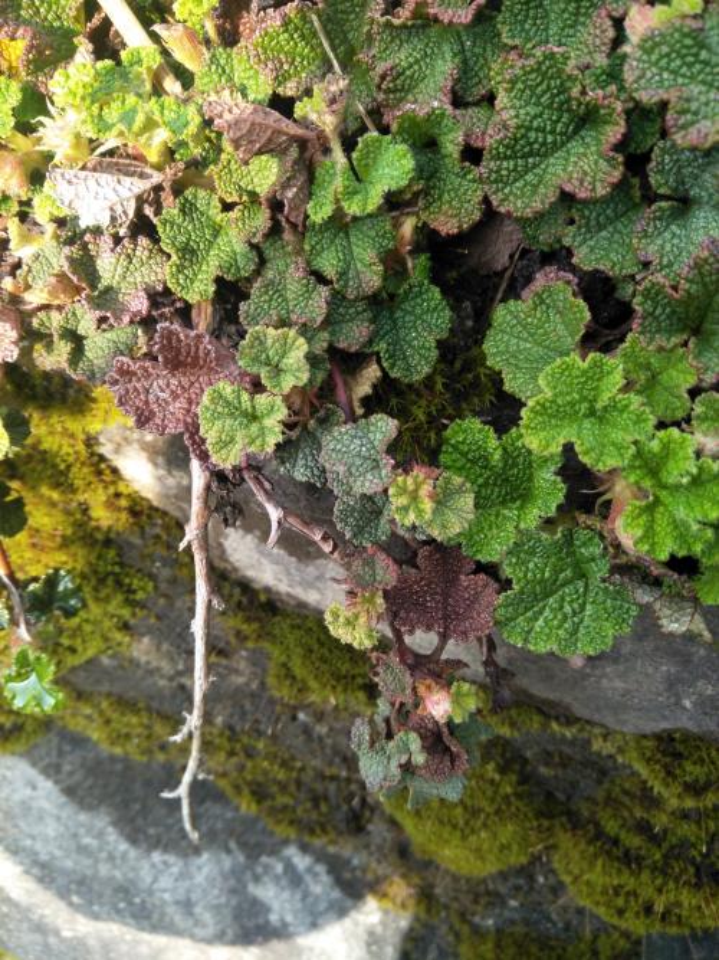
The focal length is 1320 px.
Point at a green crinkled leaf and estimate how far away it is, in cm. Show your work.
Position in the image: (550, 136)
Edge pixels: (544, 209), (554, 51)
Size in the image = √((554 - 544)² + (209 - 51)²) = 158 px
Actual size ≈ 3.9 cm
Distance from the camera = focal length × actual size / size in the image = 1320 × 3.9 / 158 = 32.6 cm
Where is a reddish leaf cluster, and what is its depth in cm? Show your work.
Position in the image: (173, 383)
Edge pixels: (133, 418), (220, 343)
Size in the image = √((220 - 133)² + (418 - 343)²) = 115 px
Actual size ≈ 3.0 cm
Distance from the camera = focal length × actual size / size in the image = 1320 × 3.0 / 115 = 34.4 cm
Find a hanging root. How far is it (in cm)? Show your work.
Position in the image: (199, 644)
Edge pixels: (193, 842), (202, 468)
Size in the image = √((202 - 193)² + (842 - 468)²) = 374 px
Actual size ≈ 10.4 cm
Distance from the camera = focal length × actual size / size in the image = 1320 × 10.4 / 374 = 36.7 cm
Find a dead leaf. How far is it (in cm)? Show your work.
Position in the image: (104, 190)
Edge pixels: (56, 195), (161, 182)
Size in the image = √((161 - 56)² + (195 - 182)²) = 106 px
Actual size ≈ 2.8 cm
Distance from the camera = focal length × actual size / size in the image = 1320 × 2.8 / 106 = 34.9 cm
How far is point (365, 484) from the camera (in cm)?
32.7
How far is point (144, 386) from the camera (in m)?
0.34
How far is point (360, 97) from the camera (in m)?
0.34
